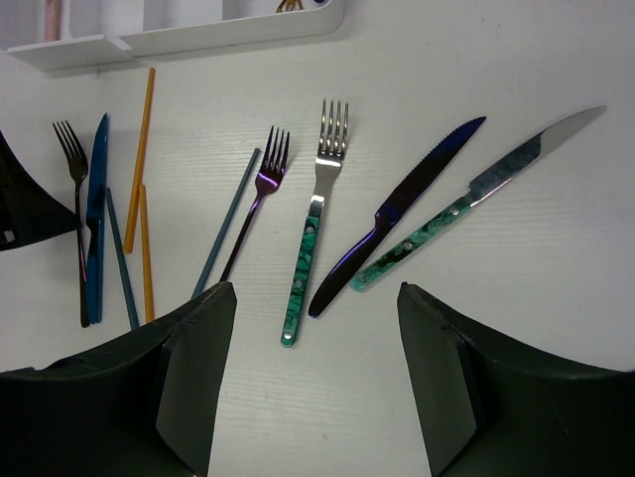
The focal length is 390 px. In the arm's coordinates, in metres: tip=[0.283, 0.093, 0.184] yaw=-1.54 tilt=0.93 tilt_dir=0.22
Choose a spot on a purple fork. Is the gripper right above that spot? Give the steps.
Purple fork: at (253, 204)
Where the gripper would land: (371, 272)
Gap right in the picture ≈ -0.105 m
Gap up in the picture ≈ 0.061 m
Picture right, in the arm's axes = (cos(yaw), sin(yaw)) = (cos(-1.54), sin(-1.54)) = (0.031, -1.000)
Picture up, in the arm's axes = (-sin(yaw), cos(yaw)) = (1.000, 0.031)
Move = gap right * picture right + gap up * picture up = -0.105 * (0.031, -1.000) + 0.061 * (1.000, 0.031) = (0.058, 0.107) m
Target = tip + move = (0.283, 0.093) + (0.058, 0.107) = (0.341, 0.200) m
Length of the move = sqrt(0.058^2 + 0.107^2) = 0.122 m
Lined up (within 0.02 m)? 0.122 >= 0.02, so no
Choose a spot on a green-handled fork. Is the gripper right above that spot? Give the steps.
Green-handled fork: at (313, 238)
Where the gripper would land: (371, 272)
Gap right in the picture ≈ -0.047 m
Gap up in the picture ≈ 0.028 m
Picture right, in the arm's axes = (cos(yaw), sin(yaw)) = (cos(-1.54), sin(-1.54)) = (0.031, -1.000)
Picture up, in the arm's axes = (-sin(yaw), cos(yaw)) = (1.000, 0.031)
Move = gap right * picture right + gap up * picture up = -0.047 * (0.031, -1.000) + 0.028 * (1.000, 0.031) = (0.027, 0.048) m
Target = tip + move = (0.283, 0.093) + (0.027, 0.048) = (0.310, 0.141) m
Length of the move = sqrt(0.027^2 + 0.048^2) = 0.055 m
Lined up (within 0.02 m)? 0.055 >= 0.02, so no
